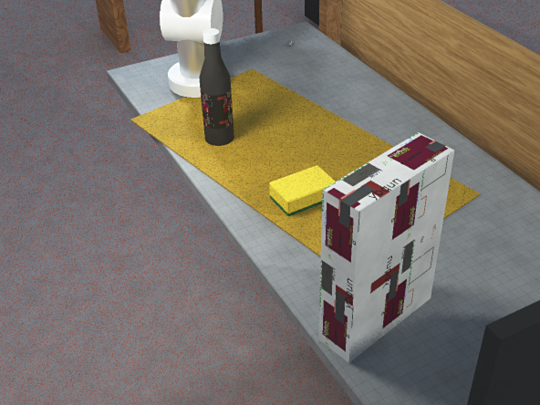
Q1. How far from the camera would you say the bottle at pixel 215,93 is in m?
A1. around 1.41 m

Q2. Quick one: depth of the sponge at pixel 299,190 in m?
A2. around 1.31 m

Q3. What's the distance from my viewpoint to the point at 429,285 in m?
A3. around 1.11 m

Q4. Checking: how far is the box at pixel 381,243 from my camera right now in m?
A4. around 0.94 m

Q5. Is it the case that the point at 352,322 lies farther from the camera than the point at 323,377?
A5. no

